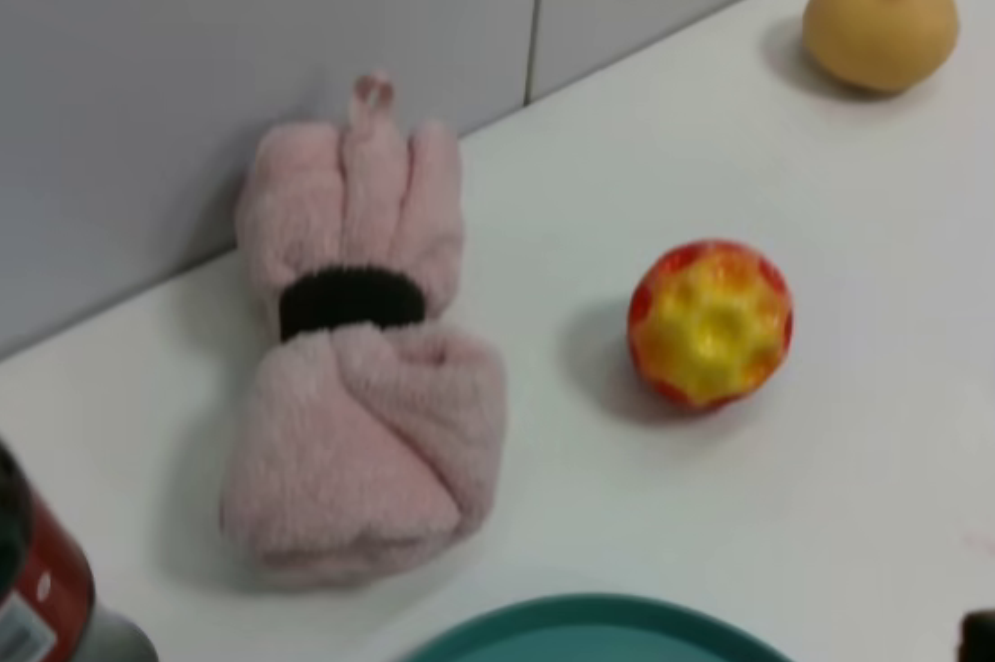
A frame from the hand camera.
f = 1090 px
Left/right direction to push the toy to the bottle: left.
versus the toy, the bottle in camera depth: closer
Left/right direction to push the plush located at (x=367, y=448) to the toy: right.
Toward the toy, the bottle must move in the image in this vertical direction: up.
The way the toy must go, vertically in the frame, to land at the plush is down.
